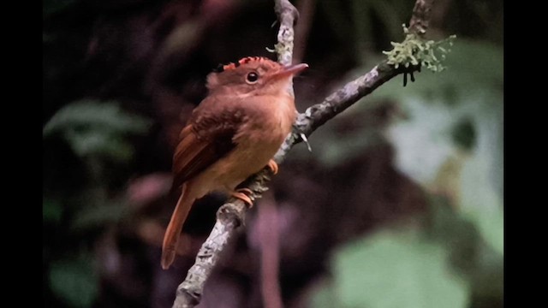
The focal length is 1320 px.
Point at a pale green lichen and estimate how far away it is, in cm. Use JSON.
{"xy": [419, 51], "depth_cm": 76.1}
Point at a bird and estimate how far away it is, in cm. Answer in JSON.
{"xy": [231, 135], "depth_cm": 76.3}
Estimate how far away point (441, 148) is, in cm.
75.1
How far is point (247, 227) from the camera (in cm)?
78.0
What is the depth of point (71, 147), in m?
0.814
